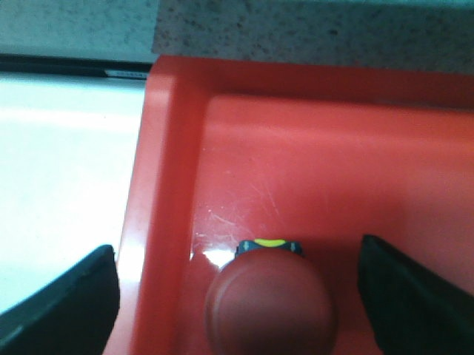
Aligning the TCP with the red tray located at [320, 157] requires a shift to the right.
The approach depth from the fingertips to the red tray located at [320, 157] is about 0.077 metres.
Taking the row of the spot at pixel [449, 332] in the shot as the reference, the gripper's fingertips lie above it.
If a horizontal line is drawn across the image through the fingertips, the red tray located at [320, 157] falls above it.
